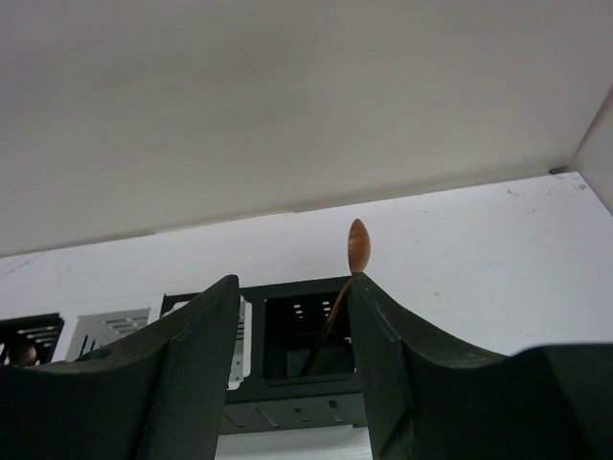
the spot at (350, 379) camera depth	11.6 inches
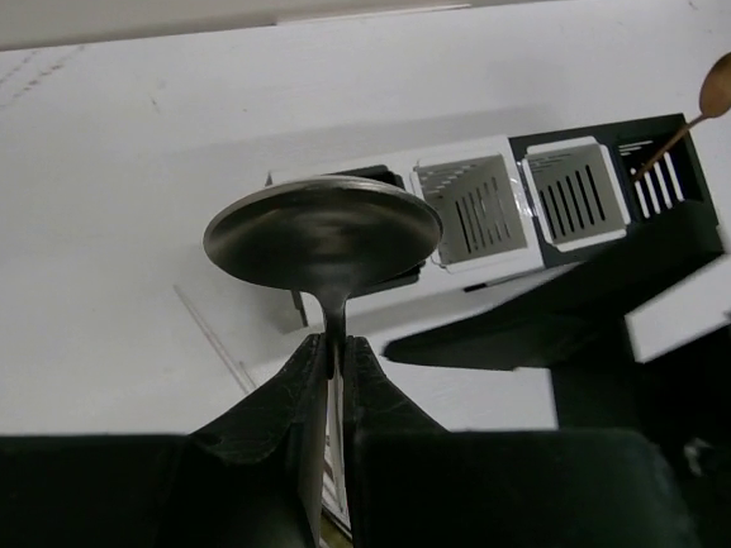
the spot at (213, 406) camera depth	16.2 inches
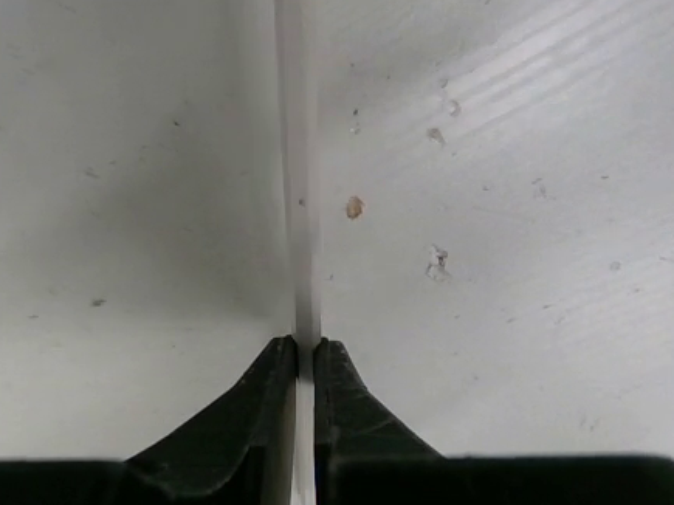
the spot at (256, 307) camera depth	6.1 inches
